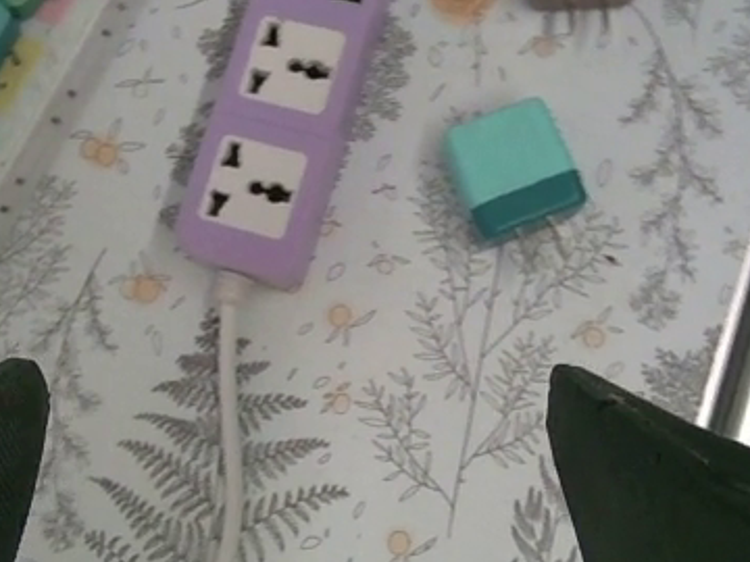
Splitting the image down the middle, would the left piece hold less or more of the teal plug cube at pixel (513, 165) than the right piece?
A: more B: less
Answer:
B
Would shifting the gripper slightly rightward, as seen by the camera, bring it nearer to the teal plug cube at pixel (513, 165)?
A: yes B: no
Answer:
A
